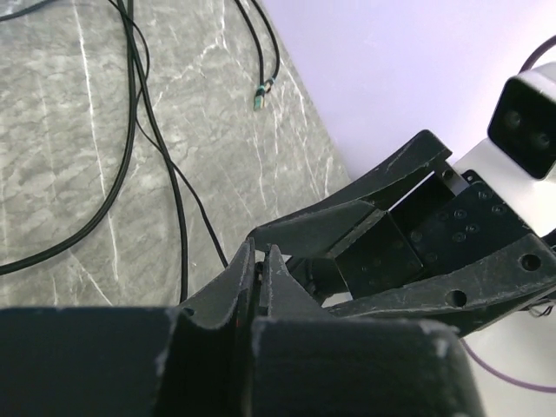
More than 2.3 inches between the camera and the spot at pixel (407, 307)? Write 1 for yes and 0 for no.
1
depth of the spot at pixel (174, 215)
Give it in inches. Leave out the unit.
14.4
Would you say the spot at pixel (187, 246) lies more than 20 inches from where the camera is? Write 1 for yes and 0 for no.
0
Of the two, the spot at pixel (329, 21) and the spot at pixel (243, 101), which is closest to the camera?
spot at pixel (243, 101)
What's the depth to the spot at pixel (175, 97) (inches)? Leave out the unit.
16.3
How far from the camera would you say the spot at pixel (303, 362) is (inches)? Leave out the unit.
1.2
How distant is the spot at pixel (329, 21) from the spot at pixel (175, 97) (inches)? Leave out the unit.
14.2
